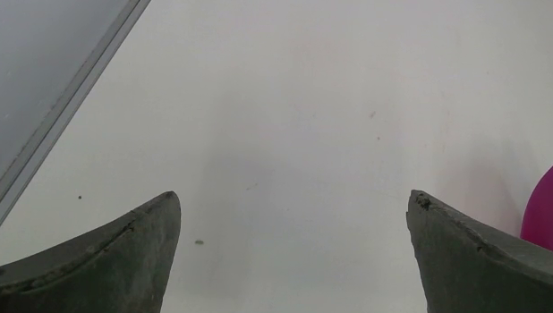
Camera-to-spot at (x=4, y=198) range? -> approximately 30.1cm
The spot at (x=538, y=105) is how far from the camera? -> approximately 31.8cm
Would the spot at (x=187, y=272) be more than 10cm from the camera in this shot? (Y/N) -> Y
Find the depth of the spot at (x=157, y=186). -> approximately 28.2cm
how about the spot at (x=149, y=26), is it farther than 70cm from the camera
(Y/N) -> N
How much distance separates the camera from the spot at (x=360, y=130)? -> approximately 30.7cm
